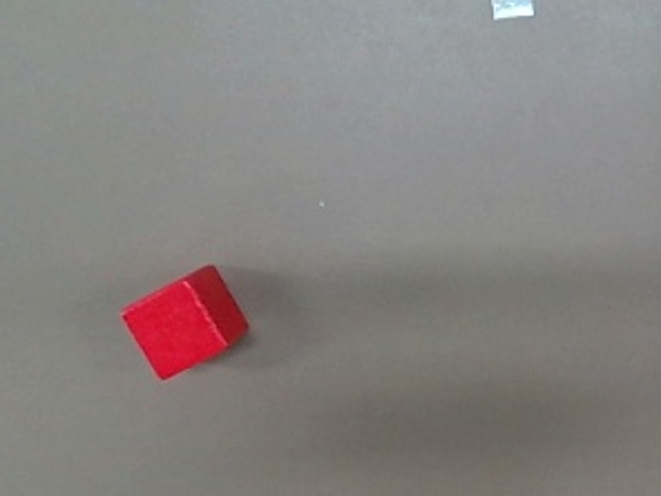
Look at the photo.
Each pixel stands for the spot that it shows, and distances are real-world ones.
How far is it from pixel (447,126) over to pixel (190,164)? 163 millimetres
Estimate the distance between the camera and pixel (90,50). 566 millimetres
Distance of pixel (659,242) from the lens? 526 millimetres
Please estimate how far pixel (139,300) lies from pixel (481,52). 253 millimetres
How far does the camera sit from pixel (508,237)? 542 millimetres
